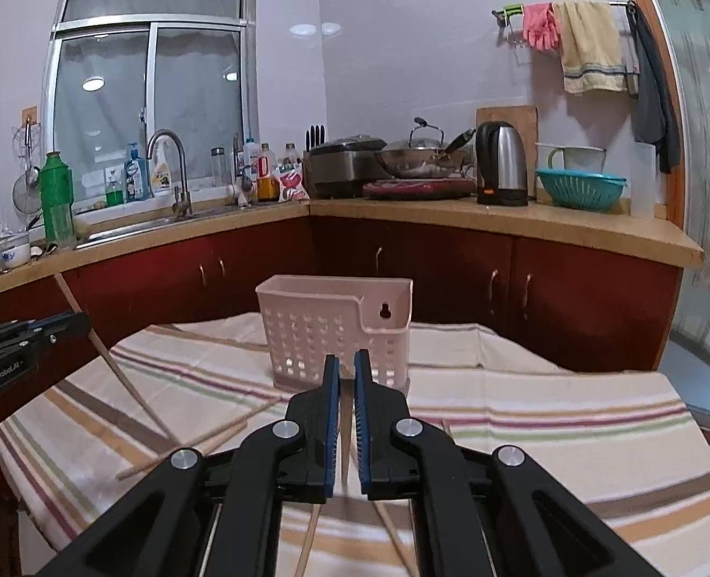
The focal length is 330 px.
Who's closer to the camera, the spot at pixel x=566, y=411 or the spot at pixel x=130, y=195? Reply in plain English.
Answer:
The spot at pixel x=566, y=411, I think.
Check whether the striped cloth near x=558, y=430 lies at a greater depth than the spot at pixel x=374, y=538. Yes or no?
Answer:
Yes
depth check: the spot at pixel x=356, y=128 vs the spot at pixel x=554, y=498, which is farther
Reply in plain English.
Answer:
The spot at pixel x=356, y=128 is more distant.
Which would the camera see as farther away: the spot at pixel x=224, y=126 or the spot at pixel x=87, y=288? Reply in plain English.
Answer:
That's the spot at pixel x=224, y=126.
